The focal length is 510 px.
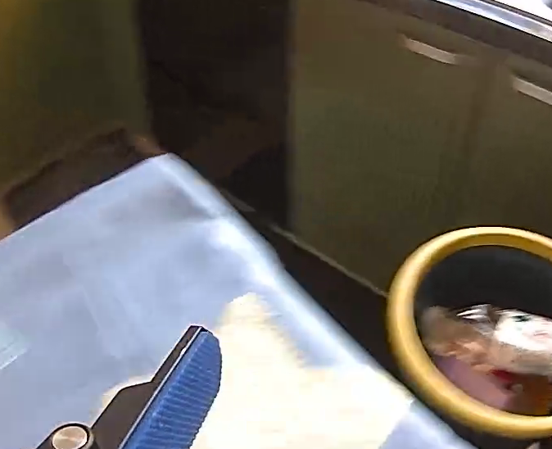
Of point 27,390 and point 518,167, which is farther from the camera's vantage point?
point 518,167

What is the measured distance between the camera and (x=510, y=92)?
2.172ft

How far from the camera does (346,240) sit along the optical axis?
1.17 m

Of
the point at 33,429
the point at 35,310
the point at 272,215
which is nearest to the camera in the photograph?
the point at 33,429

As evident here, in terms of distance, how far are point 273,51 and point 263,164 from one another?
0.32 meters

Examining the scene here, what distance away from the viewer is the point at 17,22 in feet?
4.21

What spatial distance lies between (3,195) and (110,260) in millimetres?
1421

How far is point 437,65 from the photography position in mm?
729

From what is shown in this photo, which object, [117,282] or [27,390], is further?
[117,282]

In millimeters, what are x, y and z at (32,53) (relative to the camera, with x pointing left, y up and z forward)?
(785, 500, 1377)

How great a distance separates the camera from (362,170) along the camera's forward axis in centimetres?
99.1

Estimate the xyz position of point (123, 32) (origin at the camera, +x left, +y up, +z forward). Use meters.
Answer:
(0.486, 0.560, 1.404)

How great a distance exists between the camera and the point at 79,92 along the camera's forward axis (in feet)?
5.19

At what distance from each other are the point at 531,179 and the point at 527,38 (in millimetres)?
233

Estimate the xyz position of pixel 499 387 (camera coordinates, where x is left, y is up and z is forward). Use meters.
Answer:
(-0.204, -0.158, 0.426)

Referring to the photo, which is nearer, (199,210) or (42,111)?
(199,210)

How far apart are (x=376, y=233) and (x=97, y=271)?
75.8 cm

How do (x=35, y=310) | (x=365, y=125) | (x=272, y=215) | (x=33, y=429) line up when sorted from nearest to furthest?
(x=33, y=429) → (x=35, y=310) → (x=365, y=125) → (x=272, y=215)

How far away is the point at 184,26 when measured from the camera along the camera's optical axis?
45.68 inches

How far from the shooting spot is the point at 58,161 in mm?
1665

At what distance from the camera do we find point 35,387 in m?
0.34

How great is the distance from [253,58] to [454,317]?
2.439 ft

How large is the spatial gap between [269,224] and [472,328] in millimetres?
930
